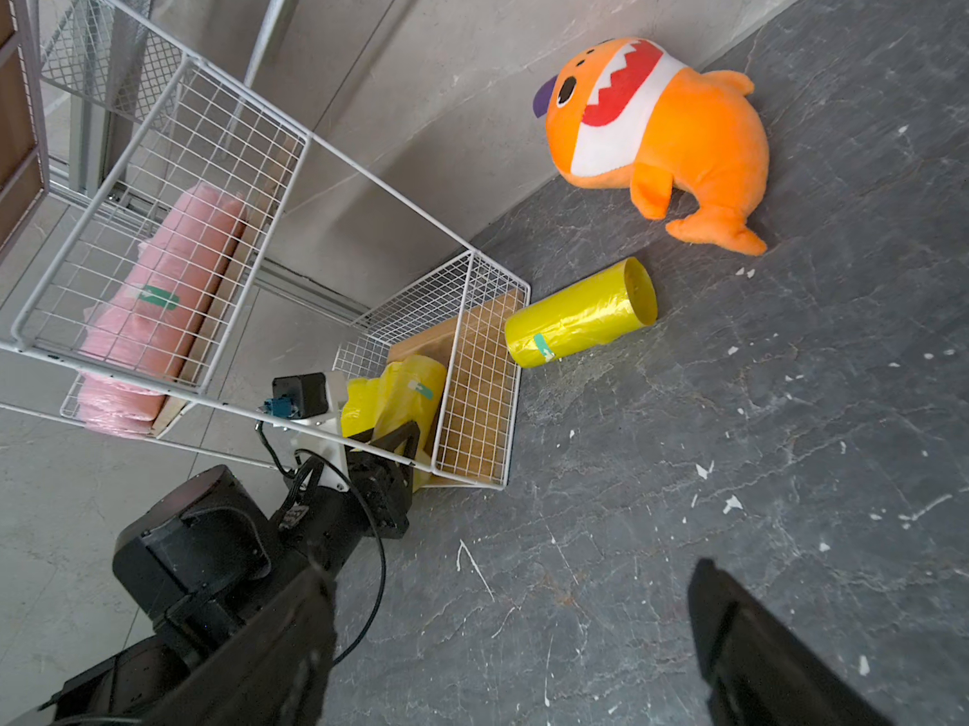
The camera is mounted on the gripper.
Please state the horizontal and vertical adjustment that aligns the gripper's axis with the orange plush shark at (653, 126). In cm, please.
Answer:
right by 9 cm, up by 8 cm
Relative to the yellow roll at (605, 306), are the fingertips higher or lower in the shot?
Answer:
lower
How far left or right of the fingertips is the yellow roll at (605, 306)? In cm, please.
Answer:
right by 6 cm
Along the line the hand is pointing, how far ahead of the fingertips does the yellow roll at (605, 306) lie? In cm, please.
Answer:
24 cm
